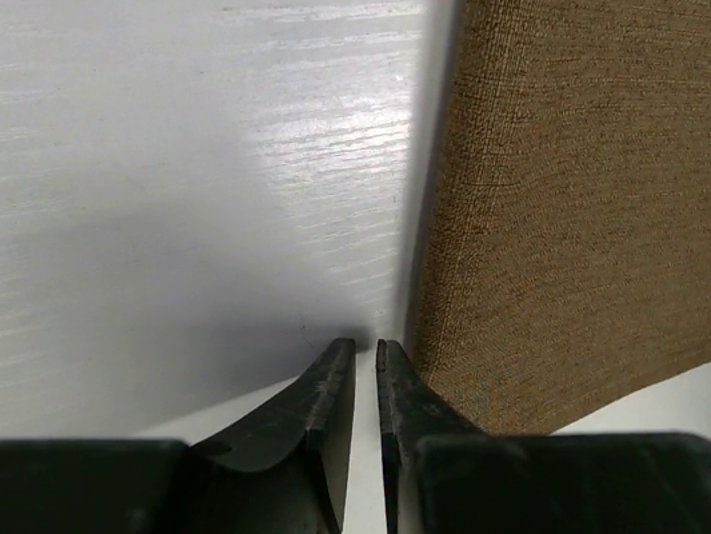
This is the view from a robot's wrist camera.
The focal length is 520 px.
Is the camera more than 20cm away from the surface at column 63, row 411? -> no
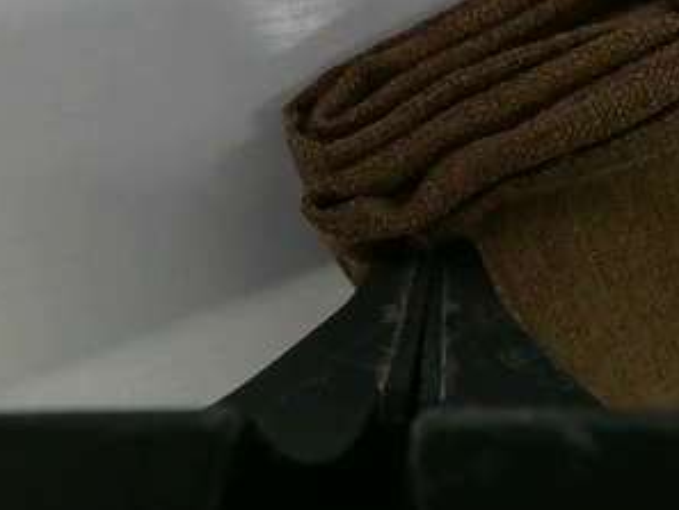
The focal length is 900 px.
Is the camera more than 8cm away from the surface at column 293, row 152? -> yes
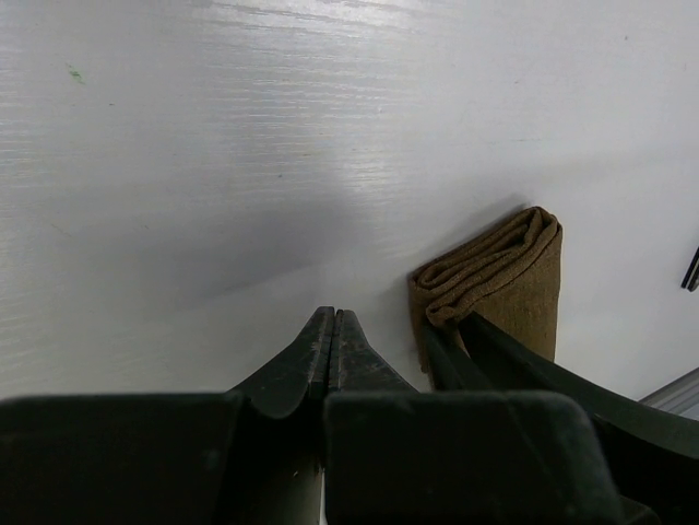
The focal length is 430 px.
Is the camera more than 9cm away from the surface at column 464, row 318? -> yes
